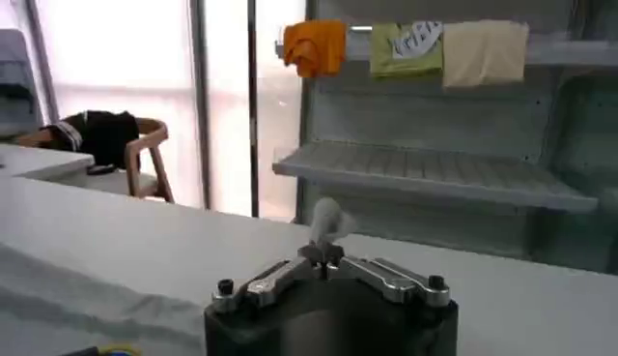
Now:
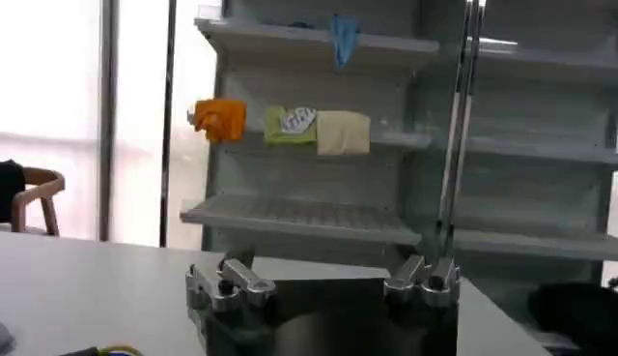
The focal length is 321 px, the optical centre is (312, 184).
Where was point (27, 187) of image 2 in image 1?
[139, 136]
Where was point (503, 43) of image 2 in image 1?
out of view
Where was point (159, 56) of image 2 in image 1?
out of view
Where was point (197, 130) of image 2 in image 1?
[287, 65]
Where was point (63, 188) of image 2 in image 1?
[167, 136]
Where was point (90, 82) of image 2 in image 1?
[181, 25]
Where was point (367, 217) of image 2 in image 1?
[503, 171]
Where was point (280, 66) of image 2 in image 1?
out of view
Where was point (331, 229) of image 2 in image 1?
[457, 188]
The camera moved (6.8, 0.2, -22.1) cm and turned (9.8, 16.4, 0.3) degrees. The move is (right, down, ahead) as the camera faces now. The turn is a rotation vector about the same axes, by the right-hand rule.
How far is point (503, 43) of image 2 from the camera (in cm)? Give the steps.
Match in image 1: out of view, so can't triangulate
Depth by eye ≈ 106.2 cm
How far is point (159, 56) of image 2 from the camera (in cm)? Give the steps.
Match in image 1: out of view, so can't triangulate
Depth by eye ≈ 171.7 cm
